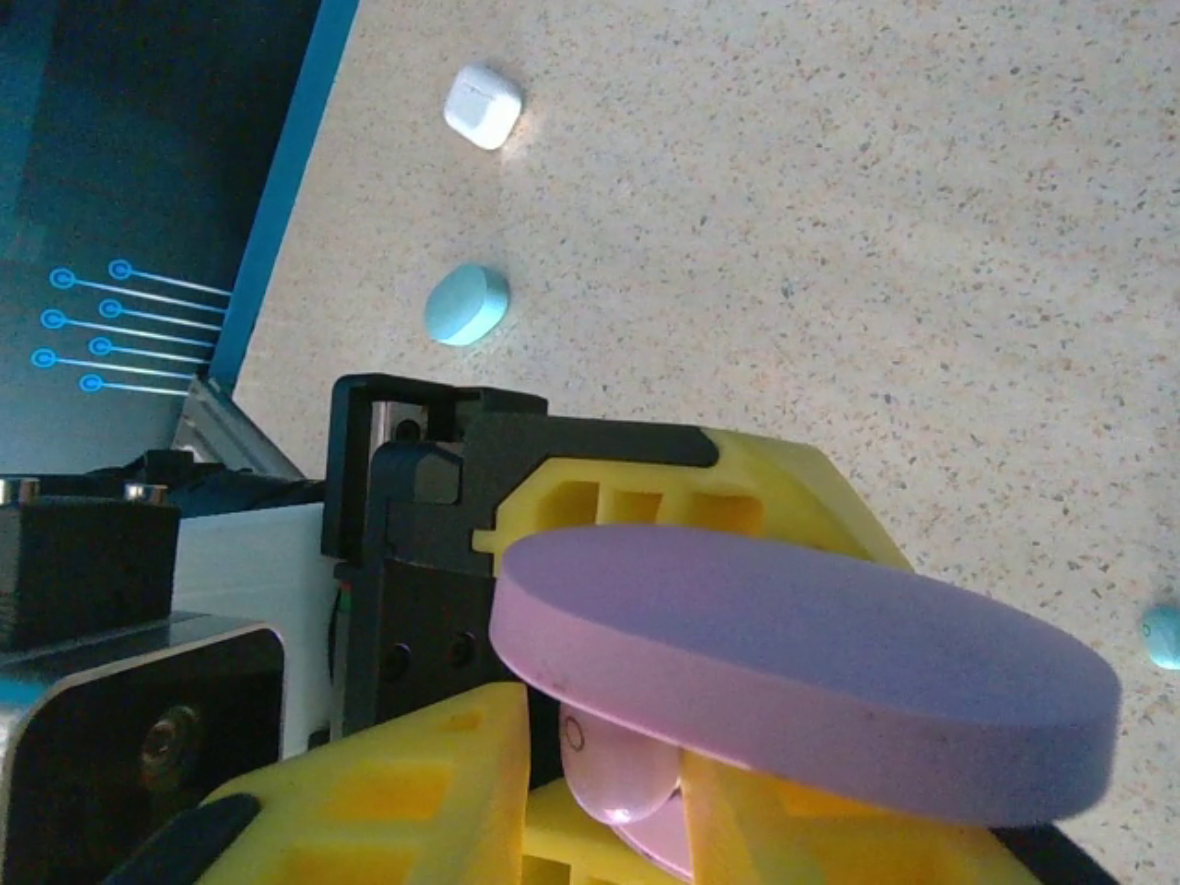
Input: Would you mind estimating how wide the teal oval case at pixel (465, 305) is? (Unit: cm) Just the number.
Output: 6.1
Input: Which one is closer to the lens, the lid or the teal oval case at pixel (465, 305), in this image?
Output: lid
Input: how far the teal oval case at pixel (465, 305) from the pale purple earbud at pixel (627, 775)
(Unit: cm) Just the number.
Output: 38.9
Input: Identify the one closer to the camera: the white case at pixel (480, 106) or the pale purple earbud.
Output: pale purple earbud
